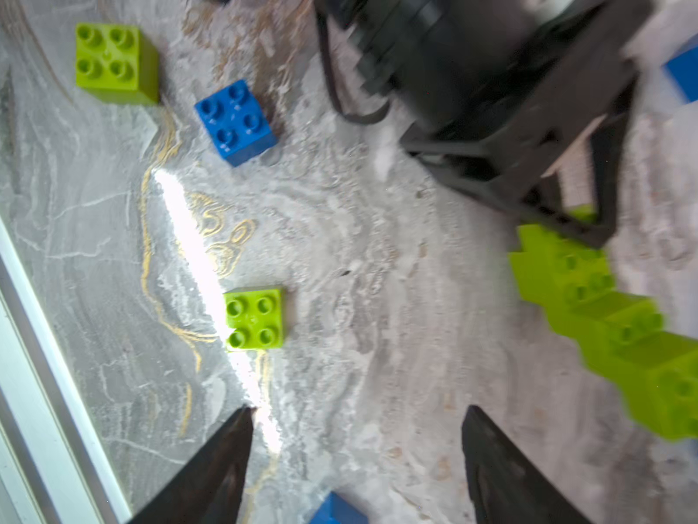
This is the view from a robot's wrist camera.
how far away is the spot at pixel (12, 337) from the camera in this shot It's 18.0 centimeters away.
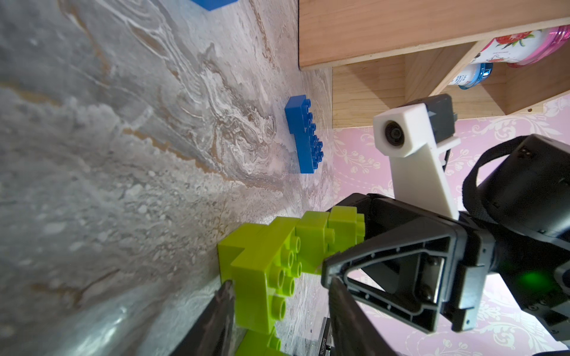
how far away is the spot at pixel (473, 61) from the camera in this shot It's 31.2 centimeters away.
